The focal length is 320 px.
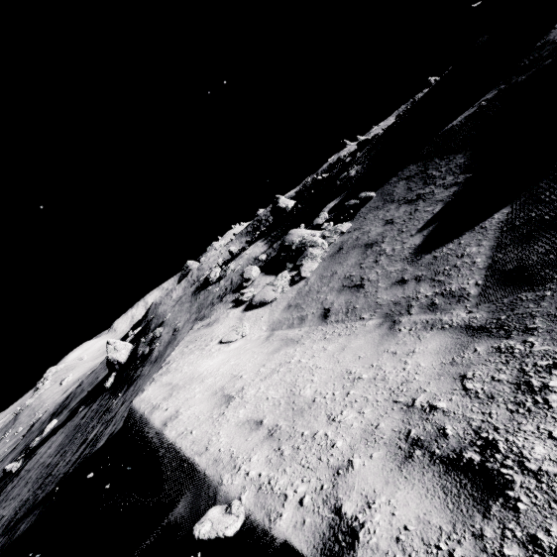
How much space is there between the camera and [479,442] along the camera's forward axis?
249 cm

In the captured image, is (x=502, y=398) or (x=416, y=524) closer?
(x=416, y=524)

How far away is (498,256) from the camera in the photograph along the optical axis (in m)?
5.31

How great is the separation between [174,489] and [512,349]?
429cm

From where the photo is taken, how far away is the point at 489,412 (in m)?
2.72

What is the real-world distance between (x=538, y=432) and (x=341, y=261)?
807cm

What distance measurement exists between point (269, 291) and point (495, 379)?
8.71 metres

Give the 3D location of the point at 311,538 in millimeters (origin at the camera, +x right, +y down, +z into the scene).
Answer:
(240, 1933, 2408)

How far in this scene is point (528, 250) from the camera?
15.7 ft

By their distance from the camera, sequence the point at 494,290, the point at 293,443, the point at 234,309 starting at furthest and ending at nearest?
the point at 234,309, the point at 494,290, the point at 293,443

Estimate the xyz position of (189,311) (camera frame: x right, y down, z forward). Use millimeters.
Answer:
(-9574, 3548, 33637)

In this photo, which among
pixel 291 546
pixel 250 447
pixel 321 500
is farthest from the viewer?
pixel 250 447

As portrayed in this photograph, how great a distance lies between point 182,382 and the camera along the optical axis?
756 cm

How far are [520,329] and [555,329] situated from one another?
0.38 m

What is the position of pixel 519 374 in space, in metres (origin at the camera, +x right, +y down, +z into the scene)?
(2.17, 0.86, 2.98)

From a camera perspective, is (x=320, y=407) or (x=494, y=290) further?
(x=494, y=290)

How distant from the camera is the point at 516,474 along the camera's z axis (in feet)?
6.95

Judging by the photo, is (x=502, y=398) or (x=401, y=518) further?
(x=502, y=398)

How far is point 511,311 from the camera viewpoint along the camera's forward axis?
4.05 metres

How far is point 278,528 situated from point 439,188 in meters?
9.50

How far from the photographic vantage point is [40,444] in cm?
4226

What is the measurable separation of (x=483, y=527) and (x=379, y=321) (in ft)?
13.9

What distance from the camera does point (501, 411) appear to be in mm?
2667
